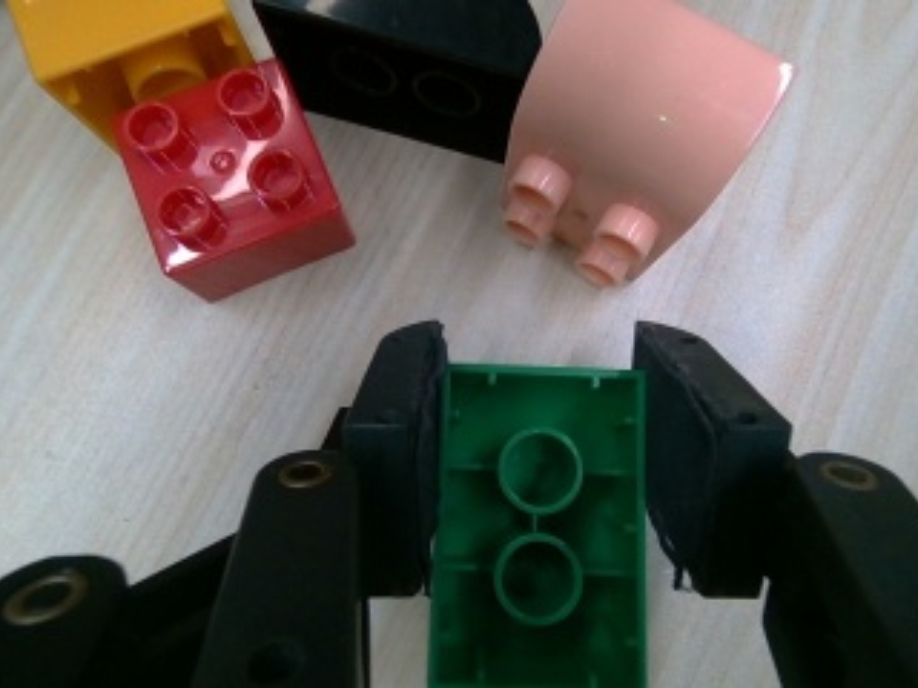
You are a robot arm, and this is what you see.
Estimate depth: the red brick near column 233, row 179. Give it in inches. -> That's 4.2 inches.
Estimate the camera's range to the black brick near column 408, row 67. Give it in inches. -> Maybe 4.2 inches.
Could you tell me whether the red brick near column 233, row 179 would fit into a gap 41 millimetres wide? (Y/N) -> Y
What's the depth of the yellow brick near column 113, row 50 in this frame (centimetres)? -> Estimated at 9.8 centimetres.
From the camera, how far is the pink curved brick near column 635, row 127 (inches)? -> Around 3.4 inches.
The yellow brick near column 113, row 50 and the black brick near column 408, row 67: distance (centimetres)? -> Somewhere around 4.7 centimetres.
